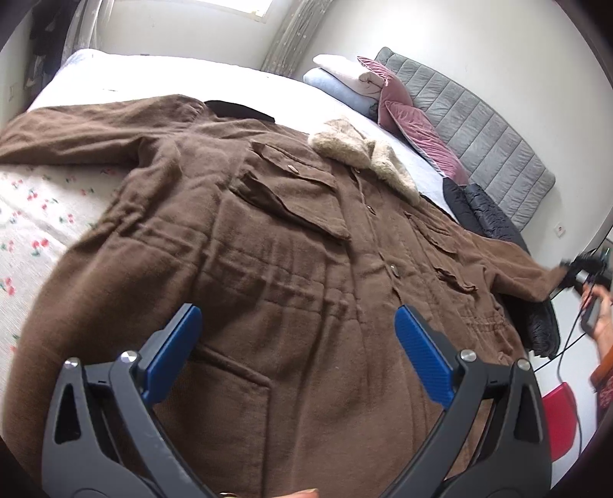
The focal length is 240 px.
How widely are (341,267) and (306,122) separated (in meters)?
0.477

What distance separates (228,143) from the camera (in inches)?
9.51

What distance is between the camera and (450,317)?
0.206m

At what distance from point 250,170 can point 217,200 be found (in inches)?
2.56

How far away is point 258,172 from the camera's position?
0.228 m

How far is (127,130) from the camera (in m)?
0.176

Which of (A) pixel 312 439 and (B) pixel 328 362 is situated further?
(B) pixel 328 362

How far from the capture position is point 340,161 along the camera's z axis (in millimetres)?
366

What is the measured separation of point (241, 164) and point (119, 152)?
0.125m

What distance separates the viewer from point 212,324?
0.370 ft

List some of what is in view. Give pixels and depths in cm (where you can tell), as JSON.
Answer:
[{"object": "floral sheet", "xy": [34, 215]}, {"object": "grey headboard", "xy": [479, 126], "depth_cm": 116.3}, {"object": "red chair", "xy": [557, 417]}, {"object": "large brown coat", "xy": [291, 245], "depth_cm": 17.9}]

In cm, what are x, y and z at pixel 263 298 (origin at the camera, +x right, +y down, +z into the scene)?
(-2.1, 3.2, 13.7)

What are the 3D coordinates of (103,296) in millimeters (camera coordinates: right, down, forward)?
(-98, 26, 86)

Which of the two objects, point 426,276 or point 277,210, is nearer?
point 277,210

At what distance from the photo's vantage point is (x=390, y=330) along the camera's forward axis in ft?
0.524

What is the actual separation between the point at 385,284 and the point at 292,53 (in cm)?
266.6

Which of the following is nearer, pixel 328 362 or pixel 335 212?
pixel 328 362

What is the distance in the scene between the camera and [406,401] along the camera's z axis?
0.121 metres
